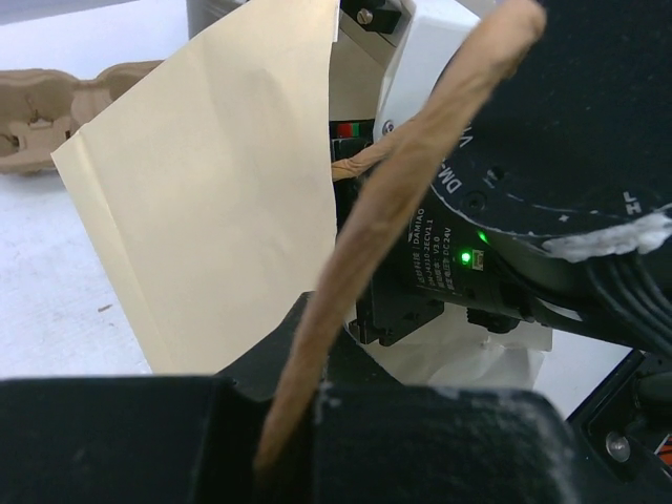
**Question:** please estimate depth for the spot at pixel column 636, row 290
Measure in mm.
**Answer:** 94 millimeters

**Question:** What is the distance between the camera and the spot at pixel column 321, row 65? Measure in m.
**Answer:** 0.154 meters

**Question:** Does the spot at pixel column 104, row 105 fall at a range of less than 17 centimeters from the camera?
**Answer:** No

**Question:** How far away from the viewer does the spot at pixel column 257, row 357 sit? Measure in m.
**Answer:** 0.089 meters

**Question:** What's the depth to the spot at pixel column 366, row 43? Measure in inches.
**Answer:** 6.7 inches

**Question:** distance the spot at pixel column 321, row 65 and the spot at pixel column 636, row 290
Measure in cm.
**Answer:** 12.4 centimeters

